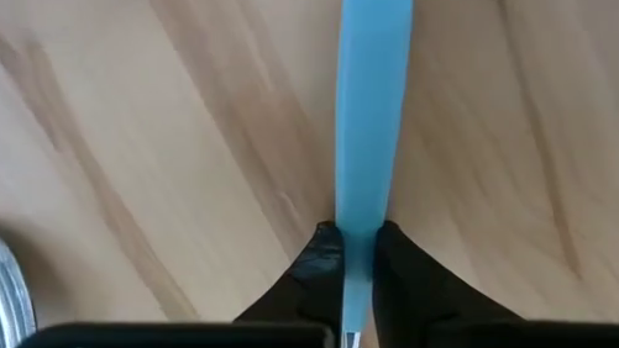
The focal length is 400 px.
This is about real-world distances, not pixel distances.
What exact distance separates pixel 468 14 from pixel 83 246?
0.386 feet

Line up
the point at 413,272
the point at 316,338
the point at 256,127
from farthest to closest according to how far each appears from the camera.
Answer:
the point at 256,127 → the point at 413,272 → the point at 316,338

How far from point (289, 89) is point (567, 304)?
3.41 inches

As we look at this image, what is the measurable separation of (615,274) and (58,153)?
14.4 centimetres

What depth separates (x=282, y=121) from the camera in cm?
9.5

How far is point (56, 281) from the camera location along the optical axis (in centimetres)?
12.3

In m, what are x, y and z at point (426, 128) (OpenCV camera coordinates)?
(0.026, -0.010, 0.090)

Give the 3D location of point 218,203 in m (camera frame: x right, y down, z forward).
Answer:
(-0.024, 0.008, 0.104)

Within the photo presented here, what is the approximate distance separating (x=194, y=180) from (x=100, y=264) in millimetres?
43

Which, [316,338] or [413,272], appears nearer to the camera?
[316,338]

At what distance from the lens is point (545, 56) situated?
3.20 inches

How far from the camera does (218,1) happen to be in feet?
0.289

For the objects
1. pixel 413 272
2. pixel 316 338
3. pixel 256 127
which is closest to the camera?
pixel 316 338

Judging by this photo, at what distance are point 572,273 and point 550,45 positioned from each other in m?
0.055

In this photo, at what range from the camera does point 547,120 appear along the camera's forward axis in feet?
0.279

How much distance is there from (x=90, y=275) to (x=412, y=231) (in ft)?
0.310

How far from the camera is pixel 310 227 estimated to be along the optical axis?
4.03 inches

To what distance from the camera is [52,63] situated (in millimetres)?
99

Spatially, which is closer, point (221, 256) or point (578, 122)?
point (578, 122)

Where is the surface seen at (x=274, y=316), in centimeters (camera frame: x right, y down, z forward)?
(-0.5, 2.1, 6.0)

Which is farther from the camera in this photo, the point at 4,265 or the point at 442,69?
the point at 4,265

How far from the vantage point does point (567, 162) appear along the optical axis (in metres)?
0.087

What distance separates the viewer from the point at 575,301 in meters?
0.097
